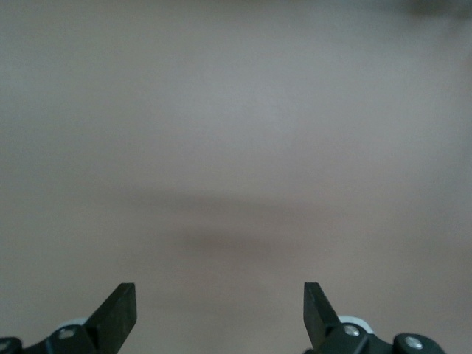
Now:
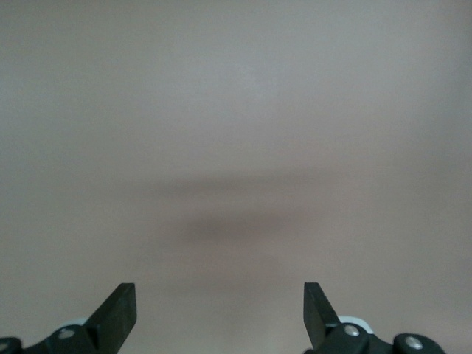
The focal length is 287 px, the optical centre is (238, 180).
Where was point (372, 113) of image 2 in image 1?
[380, 166]
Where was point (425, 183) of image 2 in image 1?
[421, 241]
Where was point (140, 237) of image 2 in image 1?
[138, 244]
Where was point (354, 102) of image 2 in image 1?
[365, 153]
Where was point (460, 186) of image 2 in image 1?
[453, 249]
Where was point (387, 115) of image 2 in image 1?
[394, 170]
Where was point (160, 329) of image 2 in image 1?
[138, 341]
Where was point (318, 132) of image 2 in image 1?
[327, 174]
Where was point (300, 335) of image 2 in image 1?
out of view
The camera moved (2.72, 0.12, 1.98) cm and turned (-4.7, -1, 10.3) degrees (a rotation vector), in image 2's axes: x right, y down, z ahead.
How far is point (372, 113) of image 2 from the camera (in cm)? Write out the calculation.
Match in image 1: (380, 166)
Lens distortion: small
Corrected for the turn = (380, 166) rotated by (4.7, 1, -10.3) degrees = (381, 116)
Disparity in x = 381 - 372 = 9 px, too small to triangulate
Depth by eye: about 54.2 cm
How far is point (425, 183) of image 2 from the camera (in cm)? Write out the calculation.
Match in image 1: (421, 241)
Lens distortion: small
Corrected for the turn = (421, 241) rotated by (4.7, 1, -10.3) degrees = (432, 183)
Disparity in x = 432 - 425 = 7 px, too small to triangulate
Depth by eye: about 56.9 cm
